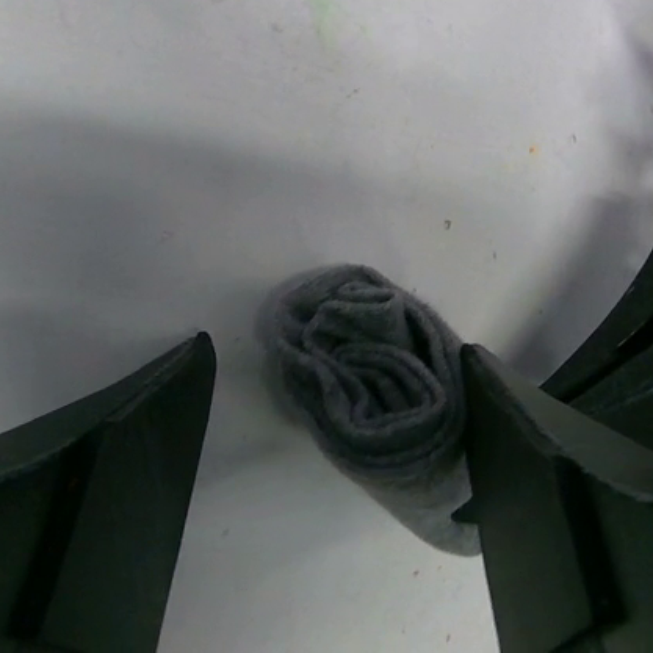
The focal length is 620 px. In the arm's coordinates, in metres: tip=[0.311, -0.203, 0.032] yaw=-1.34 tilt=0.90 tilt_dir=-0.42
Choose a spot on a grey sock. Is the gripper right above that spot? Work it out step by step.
Grey sock: at (365, 356)
Going straight down, the gripper lands at: (311, 343)
Error right in the picture: about 0.011 m
Error up in the picture: about -0.003 m
Picture right, in the arm's axes = (cos(yaw), sin(yaw)) = (cos(-1.34), sin(-1.34)) = (0.229, -0.973)
Picture up, in the arm's axes = (-sin(yaw), cos(yaw)) = (0.973, 0.229)
Move = error right * picture right + error up * picture up = 0.011 * (0.229, -0.973) + (-0.003) * (0.973, 0.229) = (0.000, -0.011) m
New position = tip + move = (0.311, -0.203) + (0.000, -0.011) = (0.311, -0.214) m
Length of the move = sqrt(0.000^2 + (-0.011)^2) = 0.011 m
Lined up (within 0.02 m)? 0.011 < 0.02, so yes
